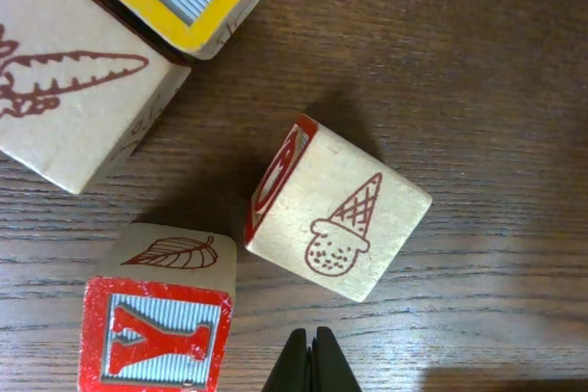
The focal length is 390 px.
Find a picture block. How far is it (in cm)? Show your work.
Pixel: (336, 211)
Opposite edges: (296, 272), (368, 154)
Size in the image = √((368 − 296)² + (272 − 154)²) = 138 px
Actual size ≈ 2.9 cm
Distance = focal length × actual size / size in the image = 390 × 2.9 / 138 = 8.2 cm
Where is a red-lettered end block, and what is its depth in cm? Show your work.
Pixel: (156, 323)
Opposite edges: (82, 335), (224, 346)
Size in the image = √((224 − 82)² + (346 − 335)²) = 142 px
Actual size ≈ 2.9 cm
Distance = focal length × actual size / size in the image = 390 × 2.9 / 142 = 8.0 cm
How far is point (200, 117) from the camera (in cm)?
9.9
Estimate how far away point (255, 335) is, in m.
0.12
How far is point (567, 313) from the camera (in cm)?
14.2
